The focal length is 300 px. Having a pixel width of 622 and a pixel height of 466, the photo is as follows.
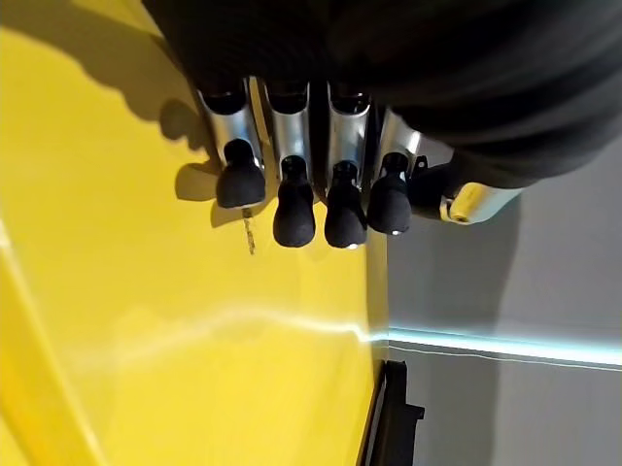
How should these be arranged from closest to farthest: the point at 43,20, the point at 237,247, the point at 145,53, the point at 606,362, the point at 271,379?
the point at 43,20
the point at 145,53
the point at 237,247
the point at 271,379
the point at 606,362

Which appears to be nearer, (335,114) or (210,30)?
(210,30)

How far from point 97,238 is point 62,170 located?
0.017 meters

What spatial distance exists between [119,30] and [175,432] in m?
0.116

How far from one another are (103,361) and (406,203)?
3.86 inches

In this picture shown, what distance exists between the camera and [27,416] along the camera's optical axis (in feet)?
0.160

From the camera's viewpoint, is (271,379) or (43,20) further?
(271,379)

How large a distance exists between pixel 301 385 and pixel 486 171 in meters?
0.152

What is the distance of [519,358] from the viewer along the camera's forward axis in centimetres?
71.2

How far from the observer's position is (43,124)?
0.209ft

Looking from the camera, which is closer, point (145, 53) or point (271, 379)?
point (145, 53)

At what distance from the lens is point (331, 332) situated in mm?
218

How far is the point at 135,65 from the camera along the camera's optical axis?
7.8 cm

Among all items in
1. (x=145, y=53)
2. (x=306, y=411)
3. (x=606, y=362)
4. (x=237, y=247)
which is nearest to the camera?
(x=145, y=53)

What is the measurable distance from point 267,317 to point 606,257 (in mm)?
755

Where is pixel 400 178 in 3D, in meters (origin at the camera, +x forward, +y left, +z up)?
(0.103, -0.029, 0.024)

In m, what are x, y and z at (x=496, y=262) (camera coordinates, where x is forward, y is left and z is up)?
(0.660, -0.390, -0.030)

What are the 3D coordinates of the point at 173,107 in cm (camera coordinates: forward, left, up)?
(8.9, 4.2, 4.1)

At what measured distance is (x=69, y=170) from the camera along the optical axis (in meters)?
0.070

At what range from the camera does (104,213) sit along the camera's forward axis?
7.7cm

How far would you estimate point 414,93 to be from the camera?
0.057 meters

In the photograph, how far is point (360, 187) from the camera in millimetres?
113

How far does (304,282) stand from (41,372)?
0.395 feet
